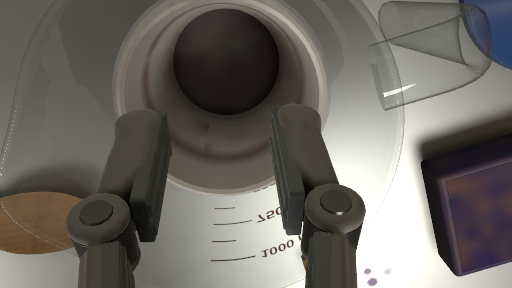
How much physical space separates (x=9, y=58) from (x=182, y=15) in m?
0.139

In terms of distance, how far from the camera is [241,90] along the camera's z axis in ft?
0.847

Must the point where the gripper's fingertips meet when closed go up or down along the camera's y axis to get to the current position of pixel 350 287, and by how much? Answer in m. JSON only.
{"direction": "down", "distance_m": 0.024}

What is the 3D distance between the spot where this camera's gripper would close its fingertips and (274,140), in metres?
0.015

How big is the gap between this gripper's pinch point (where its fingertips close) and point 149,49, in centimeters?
8.7

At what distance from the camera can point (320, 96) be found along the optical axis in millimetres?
172

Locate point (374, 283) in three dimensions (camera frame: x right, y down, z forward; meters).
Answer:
(0.088, 0.104, 0.334)

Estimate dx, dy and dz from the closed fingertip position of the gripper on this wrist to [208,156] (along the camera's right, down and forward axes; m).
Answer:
(-0.013, 0.003, 0.089)

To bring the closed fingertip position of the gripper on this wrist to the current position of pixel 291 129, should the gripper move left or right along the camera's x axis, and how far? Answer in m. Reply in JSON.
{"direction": "right", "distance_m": 0.019}

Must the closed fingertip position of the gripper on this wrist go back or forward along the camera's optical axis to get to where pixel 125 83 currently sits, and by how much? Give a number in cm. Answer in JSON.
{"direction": "forward", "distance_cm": 4.8}

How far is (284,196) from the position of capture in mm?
101

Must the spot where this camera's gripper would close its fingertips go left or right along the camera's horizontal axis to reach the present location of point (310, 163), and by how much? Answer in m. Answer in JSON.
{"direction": "right", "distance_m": 0.022}

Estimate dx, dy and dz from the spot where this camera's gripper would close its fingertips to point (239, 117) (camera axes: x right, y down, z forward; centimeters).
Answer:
(0.0, -1.8, 13.7)

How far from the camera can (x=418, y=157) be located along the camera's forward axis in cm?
30.3

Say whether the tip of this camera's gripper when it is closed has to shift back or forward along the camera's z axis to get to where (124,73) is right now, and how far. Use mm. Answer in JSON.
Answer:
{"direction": "forward", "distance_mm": 45}

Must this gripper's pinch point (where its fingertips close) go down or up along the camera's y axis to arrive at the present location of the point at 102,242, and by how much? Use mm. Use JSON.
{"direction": "down", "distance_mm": 17}

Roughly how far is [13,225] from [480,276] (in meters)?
0.336

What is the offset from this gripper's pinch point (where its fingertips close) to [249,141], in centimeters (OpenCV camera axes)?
(0.6, -0.4, 10.3)

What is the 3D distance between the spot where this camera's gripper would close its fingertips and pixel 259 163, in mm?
79

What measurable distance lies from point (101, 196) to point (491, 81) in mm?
271
